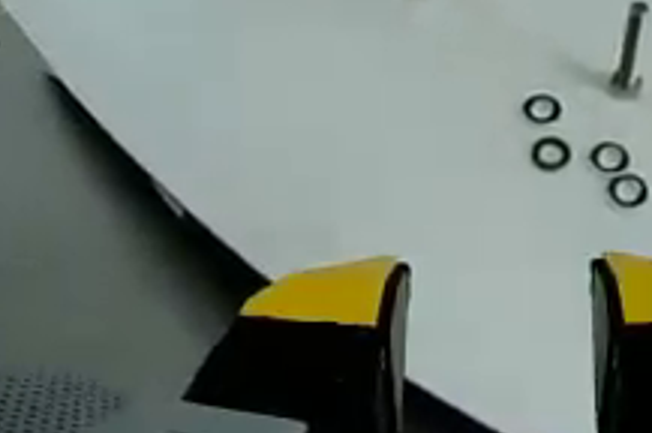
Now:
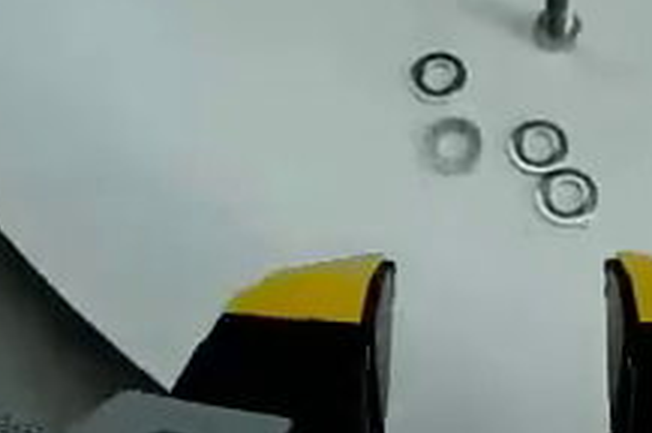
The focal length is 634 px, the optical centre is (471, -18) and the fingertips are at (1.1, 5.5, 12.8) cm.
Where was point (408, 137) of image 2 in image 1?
[517, 148]
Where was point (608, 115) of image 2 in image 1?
out of view
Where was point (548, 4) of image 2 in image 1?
[621, 65]
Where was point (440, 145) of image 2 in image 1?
[540, 154]
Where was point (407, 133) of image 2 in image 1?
[516, 146]
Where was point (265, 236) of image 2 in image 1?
[399, 222]
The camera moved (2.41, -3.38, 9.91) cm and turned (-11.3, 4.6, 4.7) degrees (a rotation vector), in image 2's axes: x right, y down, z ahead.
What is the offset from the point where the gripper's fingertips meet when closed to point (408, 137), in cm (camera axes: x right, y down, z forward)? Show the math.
Same point in image 1: (517, 148)
Lens distortion: small
Corrected for the turn = (517, 148) rotated by (11.3, -4.6, -4.7) degrees = (473, 17)
Parallax in y = 17 − 137 = -120 px
Pixels from centre = 17 − (-18) = 35 px
Depth = (focal length × move down − pixels from centre × move ahead) ÷ parallax = (634 × (-3.38) − 35 × 9.91) ÷ (-120) = (-2142.92 − 346.85) ÷ (-120) = -2489.77 ÷ (-120) = 20.7 cm
Right of the camera = (x − centre x) × depth ÷ focal length = (408 − 471) × 20.7 ÷ 634 = -2.1 cm
Down from the camera = (y − centre y) × depth ÷ focal length = (137 − (-18)) × 20.7 ÷ 634 = 5.1 cm
From the fingertips = (right, down, depth) − fingertips = (-2.1, 5.1, 20.7) − (1.1, 5.5, 12.8) = (-3.2, -0.4, 7.9) cm
Between the fingers? no
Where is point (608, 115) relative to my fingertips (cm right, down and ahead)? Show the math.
Same point in image 1: out of view, so can't triangulate
Estimated depth ≈ 21.0 cm
Right of the camera ≈ 4.7 cm
Down from the camera ≈ 4.6 cm
From the fingertips = (right, down, depth) − fingertips = (4.7, 4.6, 21.0) − (1.1, 5.5, 12.8) = (3.6, -0.9, 8.2) cm
Between the fingers? no
